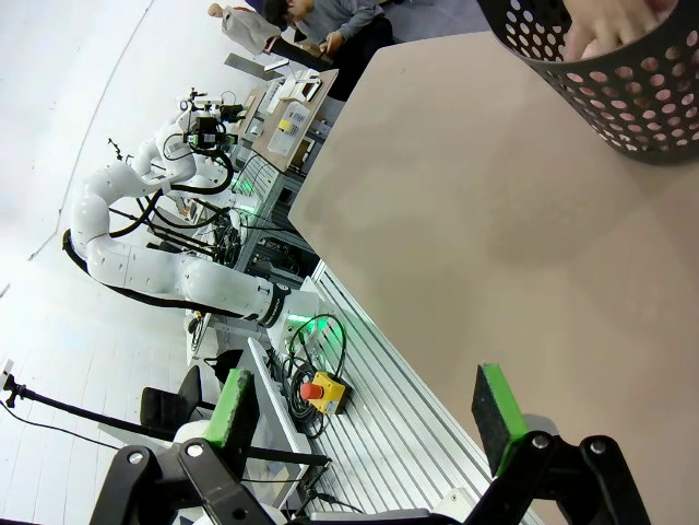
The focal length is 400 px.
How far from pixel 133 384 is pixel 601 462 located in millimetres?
3658

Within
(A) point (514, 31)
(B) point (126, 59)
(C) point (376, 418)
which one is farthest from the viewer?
(B) point (126, 59)

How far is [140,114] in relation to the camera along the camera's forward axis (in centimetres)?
301.2

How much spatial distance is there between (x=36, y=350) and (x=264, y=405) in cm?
276.1

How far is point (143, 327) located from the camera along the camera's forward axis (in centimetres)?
360.7

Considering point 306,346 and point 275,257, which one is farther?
point 275,257

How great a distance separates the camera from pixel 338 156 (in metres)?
1.033

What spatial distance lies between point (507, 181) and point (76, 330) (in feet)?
12.287

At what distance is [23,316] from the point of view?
262.1cm

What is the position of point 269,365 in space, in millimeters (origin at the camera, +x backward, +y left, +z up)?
(-1252, 269, -314)

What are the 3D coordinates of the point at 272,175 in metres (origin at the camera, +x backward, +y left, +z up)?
(-2.022, 0.417, 0.499)

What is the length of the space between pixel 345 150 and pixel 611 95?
80.1 cm

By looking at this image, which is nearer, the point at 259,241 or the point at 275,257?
the point at 259,241

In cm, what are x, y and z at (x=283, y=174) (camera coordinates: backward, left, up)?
(-194.8, 34.5, 48.5)

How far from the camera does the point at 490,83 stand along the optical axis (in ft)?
1.987

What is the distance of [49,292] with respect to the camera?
3039mm

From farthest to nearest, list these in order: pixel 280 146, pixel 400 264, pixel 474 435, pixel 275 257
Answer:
pixel 275 257
pixel 280 146
pixel 400 264
pixel 474 435

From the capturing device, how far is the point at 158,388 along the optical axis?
3164 mm

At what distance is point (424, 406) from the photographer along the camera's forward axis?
2.269 ft

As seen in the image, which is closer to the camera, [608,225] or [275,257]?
[608,225]

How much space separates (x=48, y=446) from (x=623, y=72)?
3.177 metres

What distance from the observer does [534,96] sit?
1.688ft

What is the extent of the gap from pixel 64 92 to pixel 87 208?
3093mm
